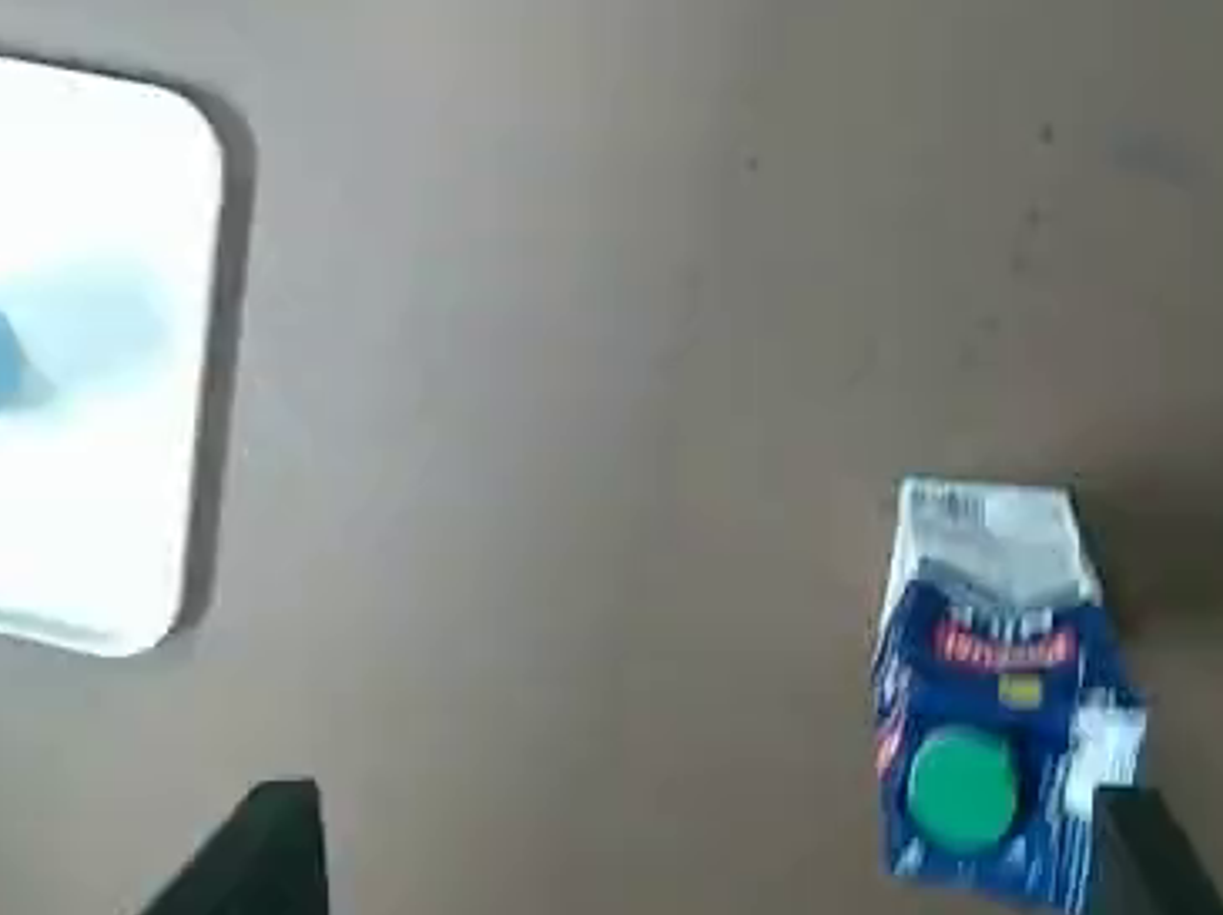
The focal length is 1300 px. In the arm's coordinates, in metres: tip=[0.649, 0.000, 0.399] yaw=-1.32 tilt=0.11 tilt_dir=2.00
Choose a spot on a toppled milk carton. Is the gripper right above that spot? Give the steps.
Toppled milk carton: at (1010, 715)
Going straight down, the gripper lands at: (876, 343)
Offset right in the picture: about 0.048 m
Offset up in the picture: about -0.088 m
Picture right, in the arm's axes = (cos(yaw), sin(yaw)) = (cos(-1.32), sin(-1.32)) = (0.248, -0.969)
Picture up, in the arm's axes = (-sin(yaw), cos(yaw)) = (0.969, 0.248)
Move = offset right * picture right + offset up * picture up = 0.048 * (0.248, -0.969) + (-0.088) * (0.969, 0.248) = (-0.073, -0.068) m
Target = tip + move = (0.649, 0.000) + (-0.073, -0.068) = (0.576, -0.068) m
Distance to move = sqrt((-0.073)^2 + (-0.068)^2) = 0.100 m
Lined up (within 0.02 m)? 0.100 >= 0.02, so no
